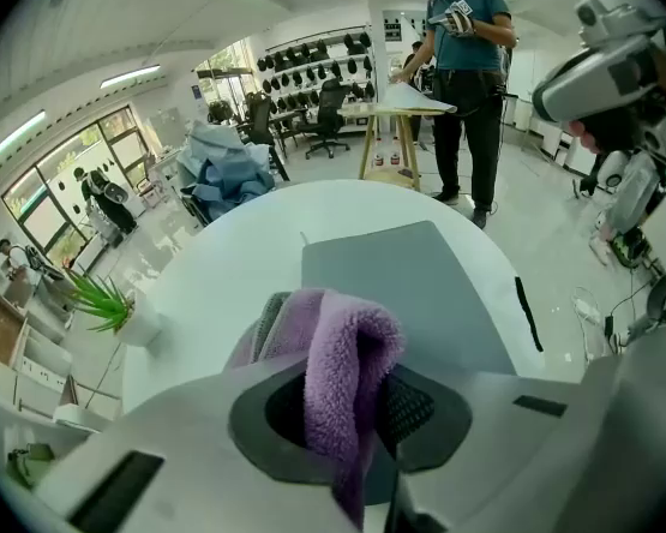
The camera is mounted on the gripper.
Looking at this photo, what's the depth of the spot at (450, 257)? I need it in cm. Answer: 15.2 cm
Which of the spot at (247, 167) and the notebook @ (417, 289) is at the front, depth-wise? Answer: the notebook @ (417, 289)
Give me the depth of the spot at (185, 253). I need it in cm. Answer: 25.8 cm
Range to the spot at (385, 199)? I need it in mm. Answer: 250 mm
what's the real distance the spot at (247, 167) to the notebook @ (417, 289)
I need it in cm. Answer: 89.6 cm
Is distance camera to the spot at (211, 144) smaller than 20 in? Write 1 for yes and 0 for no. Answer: 0
